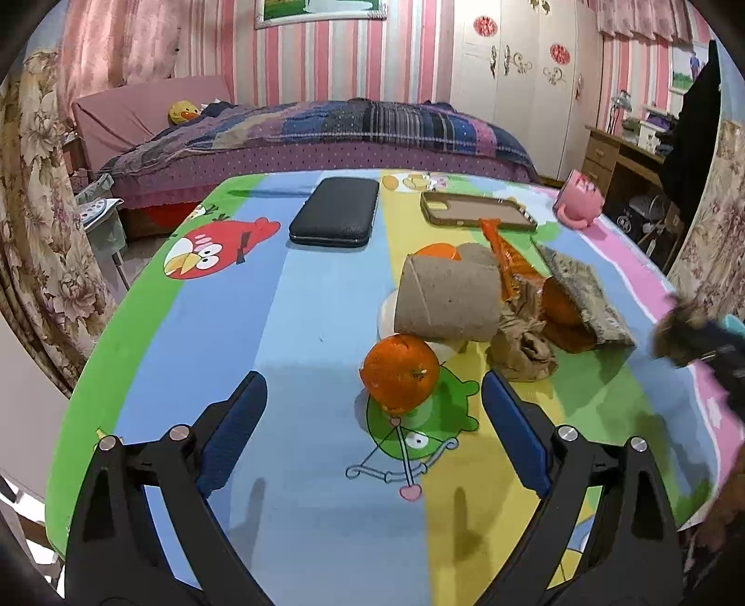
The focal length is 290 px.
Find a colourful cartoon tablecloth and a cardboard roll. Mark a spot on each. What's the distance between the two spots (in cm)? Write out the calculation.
Colourful cartoon tablecloth: pixel (298, 327), depth ≈ 19.3 cm
Cardboard roll: pixel (447, 299), depth ≈ 14.3 cm
Difference across the image ≈ 9.1 cm
Depth difference = 19.3 − 14.3 = 5.0 cm
Total distance = √(difference across the image² + depth difference²) = √(9.1² + 5.0²) = 10.4 cm
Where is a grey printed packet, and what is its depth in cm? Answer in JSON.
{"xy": [585, 294], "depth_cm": 17.7}
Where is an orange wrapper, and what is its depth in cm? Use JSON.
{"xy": [508, 261], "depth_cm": 22.1}
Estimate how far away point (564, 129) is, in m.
1.926
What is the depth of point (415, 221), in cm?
31.5
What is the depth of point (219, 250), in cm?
26.4
